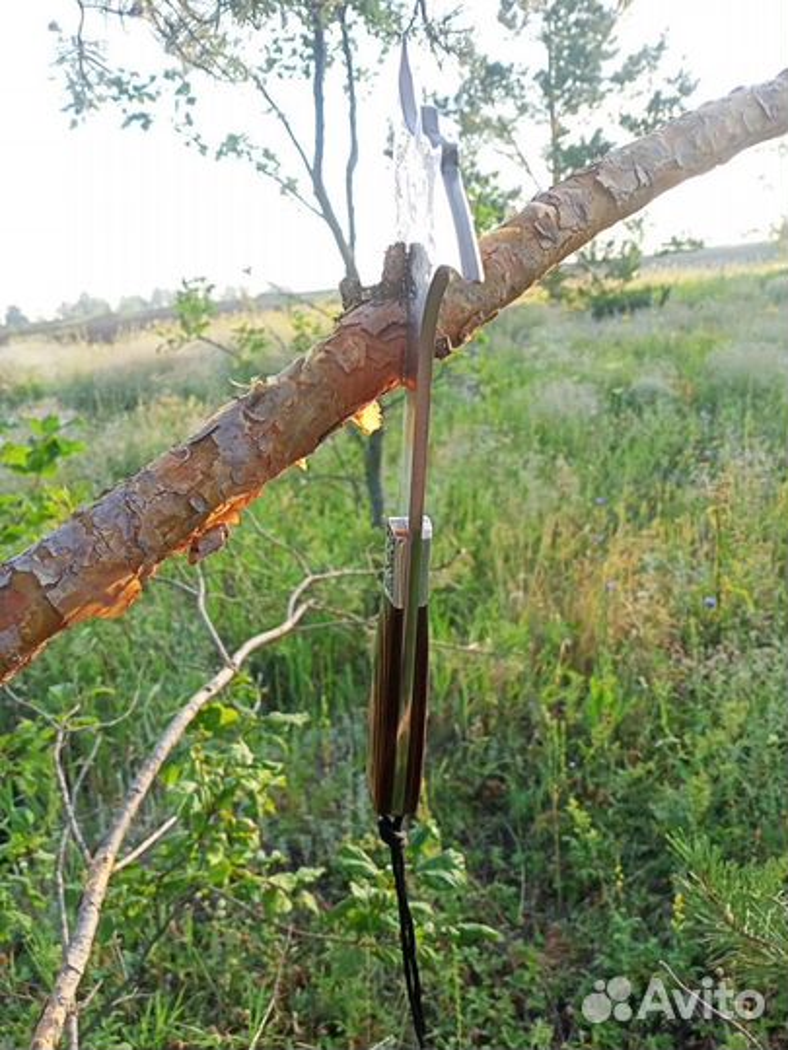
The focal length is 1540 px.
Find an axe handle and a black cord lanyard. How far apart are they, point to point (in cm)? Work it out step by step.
Axe handle: at (395, 716), depth: about 74.7 cm
Black cord lanyard: at (405, 922), depth: about 77.7 cm
Gap across the image: about 10.8 cm
Depth gap = 77.7 - 74.7 = 3.0 cm
Distance = sqrt(gap across the image^2 + depth gap^2) = sqrt(10.8^2 + 3.0^2) = 11.2 cm
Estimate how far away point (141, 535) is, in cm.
76.8
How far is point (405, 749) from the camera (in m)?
0.752
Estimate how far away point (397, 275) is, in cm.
77.7
